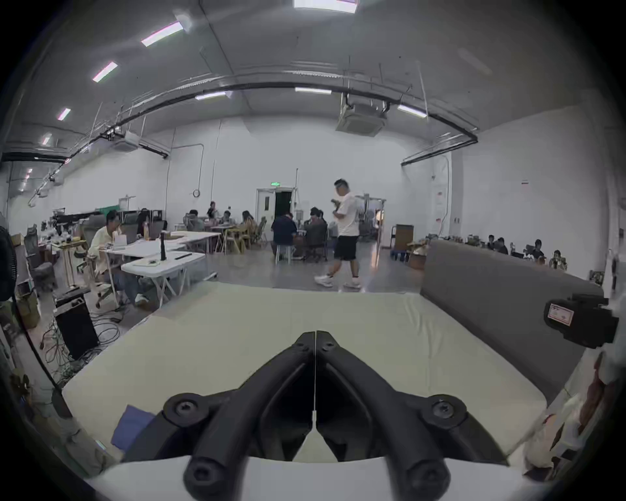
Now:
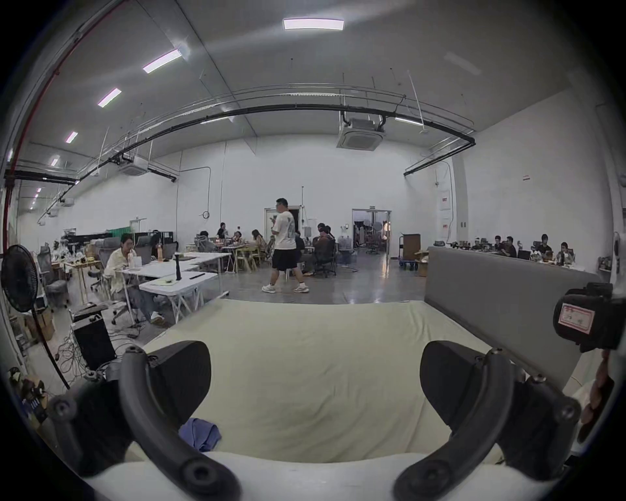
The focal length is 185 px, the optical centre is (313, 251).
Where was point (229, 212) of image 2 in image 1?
[219, 191]
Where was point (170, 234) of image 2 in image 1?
[159, 213]
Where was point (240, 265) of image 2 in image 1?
[229, 247]
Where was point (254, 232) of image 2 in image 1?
[245, 213]
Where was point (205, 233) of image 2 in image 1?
[195, 212]
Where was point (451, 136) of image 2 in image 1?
[454, 131]
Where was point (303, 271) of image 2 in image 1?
[294, 255]
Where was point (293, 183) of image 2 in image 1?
[287, 165]
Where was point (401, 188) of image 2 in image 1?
[397, 177]
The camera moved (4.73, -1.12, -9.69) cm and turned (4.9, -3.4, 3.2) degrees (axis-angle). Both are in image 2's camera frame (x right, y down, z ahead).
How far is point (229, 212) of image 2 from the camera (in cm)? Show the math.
Match in image 1: (219, 191)
Lens distortion: too large to triangulate
Estimated depth ≈ 722.3 cm
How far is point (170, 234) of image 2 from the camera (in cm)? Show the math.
Match in image 1: (159, 213)
Lens distortion: too large to triangulate
Estimated depth ≈ 715.3 cm
